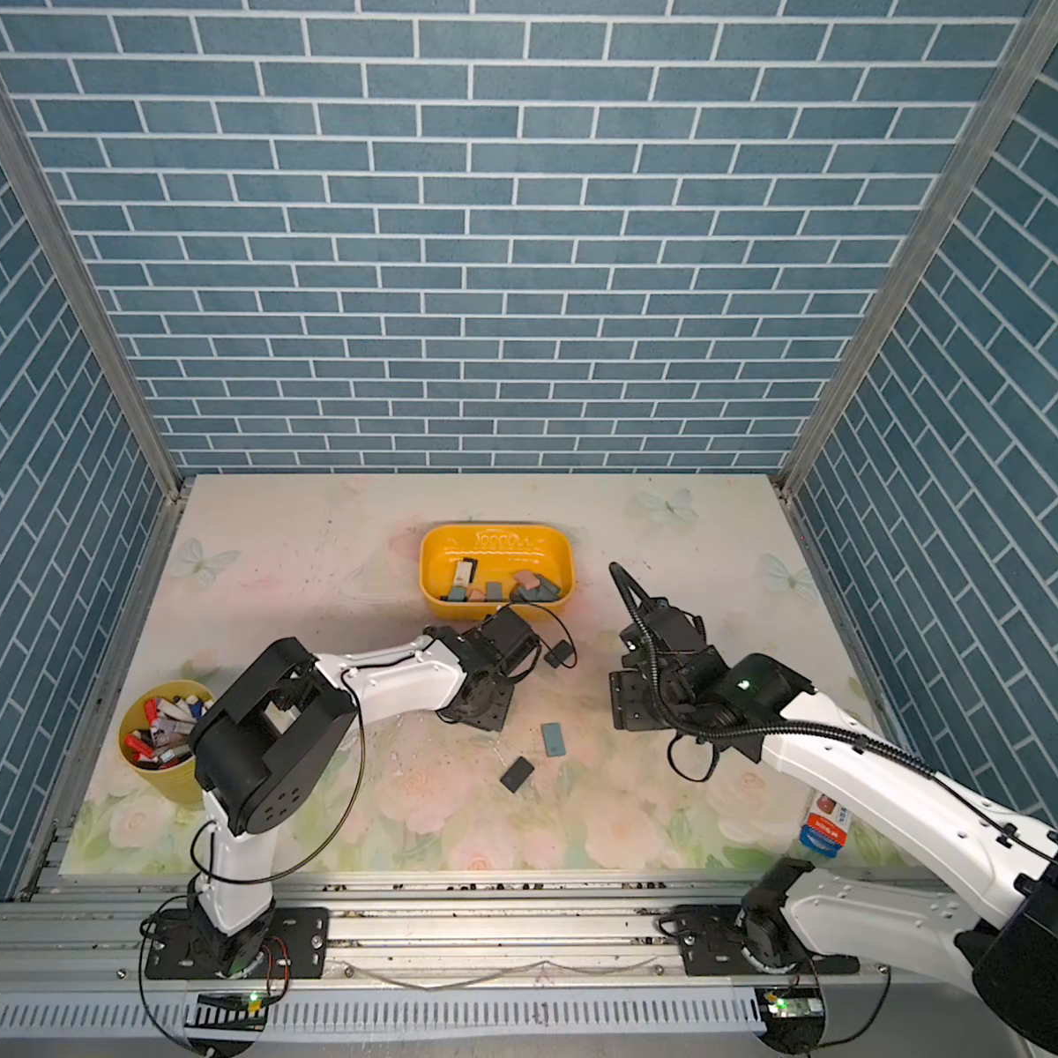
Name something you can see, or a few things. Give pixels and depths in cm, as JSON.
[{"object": "black eraser", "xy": [520, 771], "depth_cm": 88.3}, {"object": "yellow cup of pens", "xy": [158, 741], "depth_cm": 78.1}, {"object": "yellow plastic storage box", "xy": [502, 550], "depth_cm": 112.4}, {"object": "black eraser", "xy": [562, 650], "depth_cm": 99.3}, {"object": "teal eraser", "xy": [555, 746], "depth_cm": 90.1}]
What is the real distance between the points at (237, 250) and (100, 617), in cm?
60.7
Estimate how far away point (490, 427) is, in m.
1.173
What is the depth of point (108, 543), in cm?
105.2
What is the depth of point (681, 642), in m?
0.618
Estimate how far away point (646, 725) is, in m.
0.724
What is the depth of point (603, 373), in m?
1.085
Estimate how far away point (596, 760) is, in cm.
89.9
